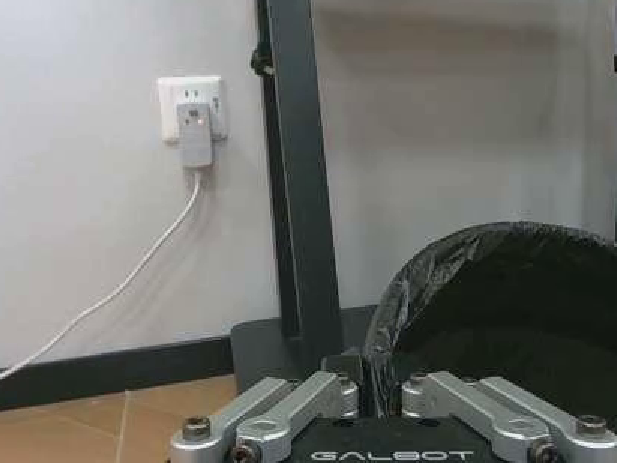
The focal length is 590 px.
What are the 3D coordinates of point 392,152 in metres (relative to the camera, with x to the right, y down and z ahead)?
(0.127, -0.118, 0.885)

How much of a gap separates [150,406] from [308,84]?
50.0 cm

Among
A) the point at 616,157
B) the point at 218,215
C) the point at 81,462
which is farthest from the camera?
the point at 616,157

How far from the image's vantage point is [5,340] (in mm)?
822

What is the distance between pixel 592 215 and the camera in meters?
0.973

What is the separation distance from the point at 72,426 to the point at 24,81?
0.444m

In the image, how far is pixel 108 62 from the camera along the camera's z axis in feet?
2.555

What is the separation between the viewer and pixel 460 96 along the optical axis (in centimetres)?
88.9

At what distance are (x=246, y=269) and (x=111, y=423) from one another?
27.0 cm

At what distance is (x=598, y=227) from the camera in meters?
0.978

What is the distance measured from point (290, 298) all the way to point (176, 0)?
0.416 m

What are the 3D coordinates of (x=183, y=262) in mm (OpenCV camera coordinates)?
(-176, 44, 851)

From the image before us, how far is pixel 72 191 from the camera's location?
0.802 metres

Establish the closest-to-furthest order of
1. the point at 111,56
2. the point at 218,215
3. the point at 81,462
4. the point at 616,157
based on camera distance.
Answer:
the point at 81,462 < the point at 111,56 < the point at 218,215 < the point at 616,157

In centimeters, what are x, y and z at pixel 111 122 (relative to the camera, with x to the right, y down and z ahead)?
(-25.8, -14.4, 79.4)

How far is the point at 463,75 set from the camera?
883mm

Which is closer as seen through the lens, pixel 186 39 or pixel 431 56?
pixel 186 39

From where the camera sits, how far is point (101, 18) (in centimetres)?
76.7

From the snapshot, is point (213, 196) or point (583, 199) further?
point (583, 199)

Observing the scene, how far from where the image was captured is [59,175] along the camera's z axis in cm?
79.5

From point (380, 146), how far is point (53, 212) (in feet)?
1.522

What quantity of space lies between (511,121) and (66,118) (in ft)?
2.122

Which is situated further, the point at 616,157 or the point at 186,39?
the point at 616,157
